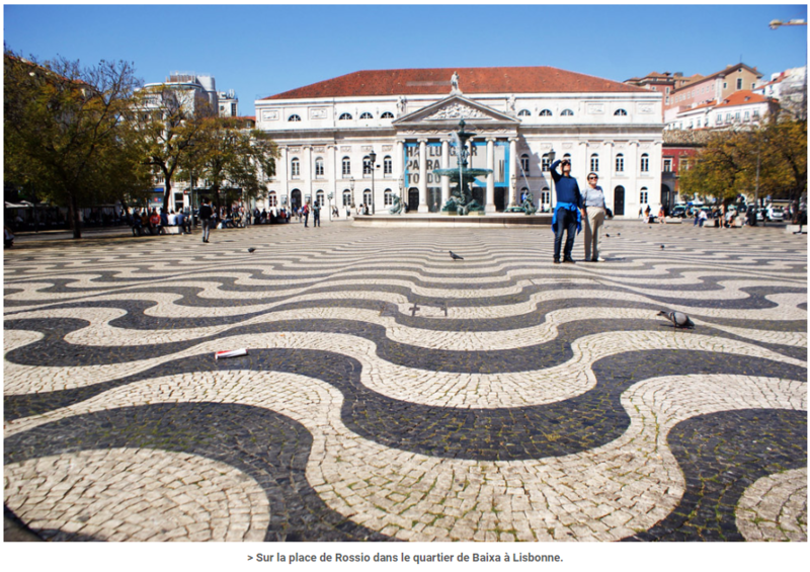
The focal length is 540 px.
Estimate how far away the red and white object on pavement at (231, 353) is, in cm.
402.9
